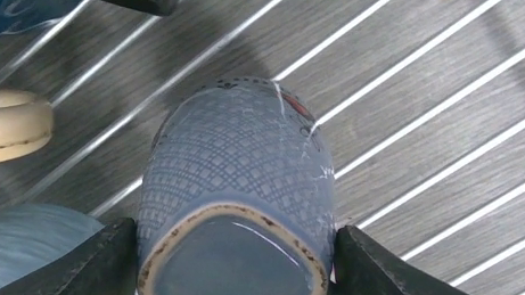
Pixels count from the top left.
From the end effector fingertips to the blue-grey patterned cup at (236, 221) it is 3.3 centimeters.
